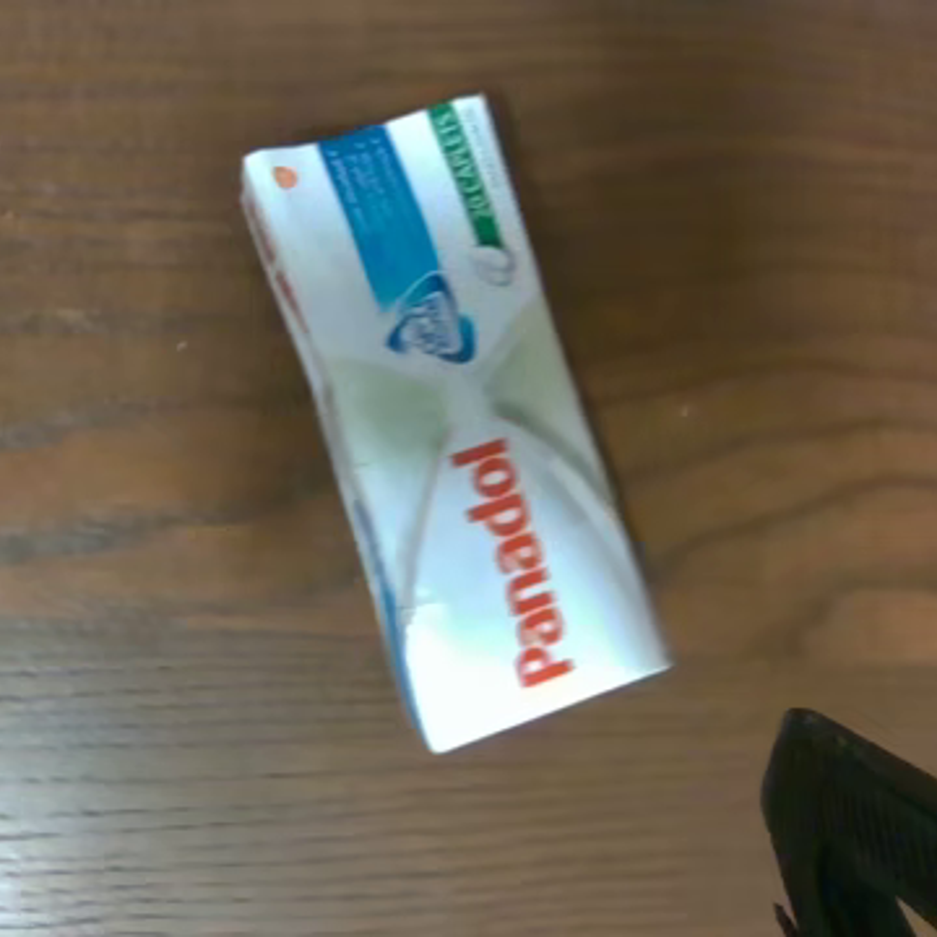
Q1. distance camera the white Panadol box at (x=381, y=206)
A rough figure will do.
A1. 0.16 metres

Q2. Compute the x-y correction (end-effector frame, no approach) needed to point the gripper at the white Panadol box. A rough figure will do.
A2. right: 0.01 metres; up: 0.05 metres

